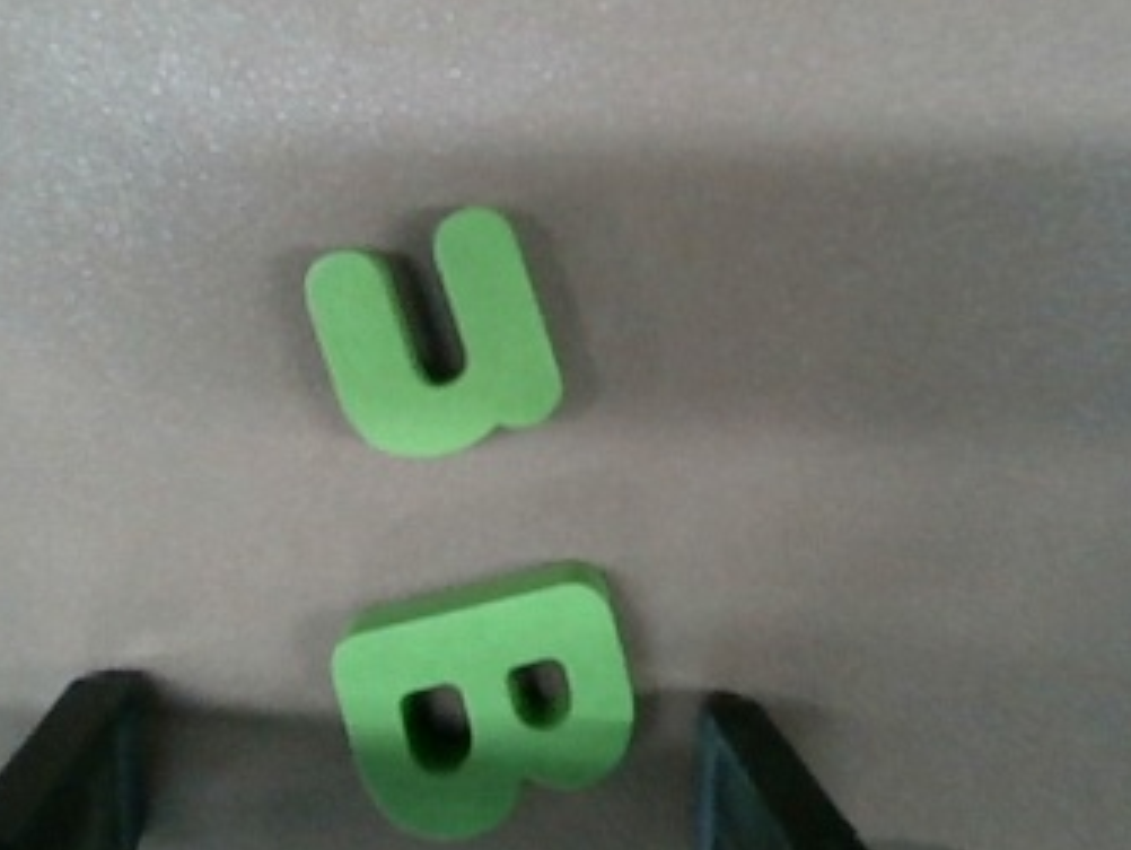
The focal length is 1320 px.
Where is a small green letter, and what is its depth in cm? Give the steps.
Position in the image: (492, 685)
Edge pixels: (349, 742), (627, 668)
Apparent size = sqrt((627 - 349)^2 + (742 - 668)^2) = 288 px
Physical size ≈ 3.2 cm
Depth = focal length * physical size / apparent size = 1320 * 3.2 / 288 = 14.7 cm
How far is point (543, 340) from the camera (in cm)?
13.9
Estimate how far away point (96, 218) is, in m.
0.148
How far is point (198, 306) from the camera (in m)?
0.148
